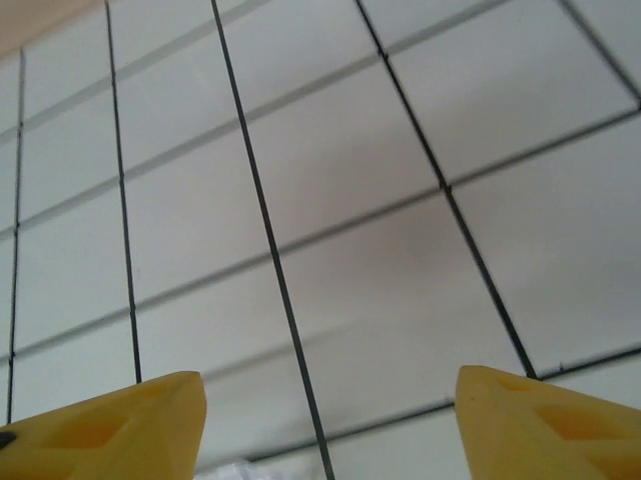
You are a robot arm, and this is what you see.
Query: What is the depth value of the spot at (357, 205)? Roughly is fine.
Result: ~219 mm.
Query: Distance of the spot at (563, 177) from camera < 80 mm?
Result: Nope.
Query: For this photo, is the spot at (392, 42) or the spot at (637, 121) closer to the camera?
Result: The spot at (637, 121).
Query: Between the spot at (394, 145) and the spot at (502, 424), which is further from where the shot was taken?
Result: The spot at (394, 145).
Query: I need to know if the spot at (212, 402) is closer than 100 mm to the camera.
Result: Nope.
